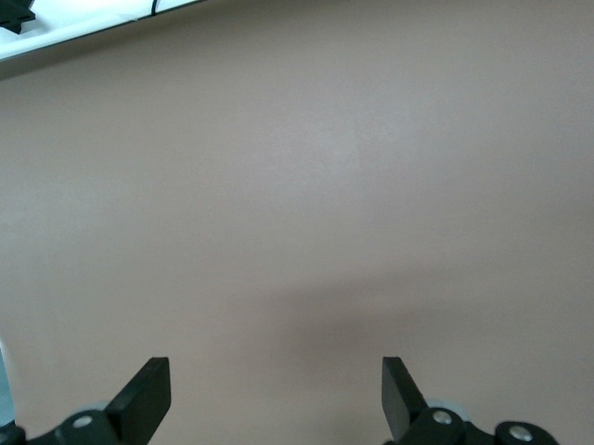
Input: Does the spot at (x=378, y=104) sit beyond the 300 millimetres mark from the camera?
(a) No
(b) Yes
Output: (b)
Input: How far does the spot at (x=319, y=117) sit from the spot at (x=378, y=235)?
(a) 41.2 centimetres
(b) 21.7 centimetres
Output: (b)
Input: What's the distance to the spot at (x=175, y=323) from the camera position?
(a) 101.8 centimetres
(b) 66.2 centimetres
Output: (b)
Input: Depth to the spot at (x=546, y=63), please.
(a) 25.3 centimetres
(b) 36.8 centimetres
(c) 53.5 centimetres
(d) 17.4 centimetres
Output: (c)
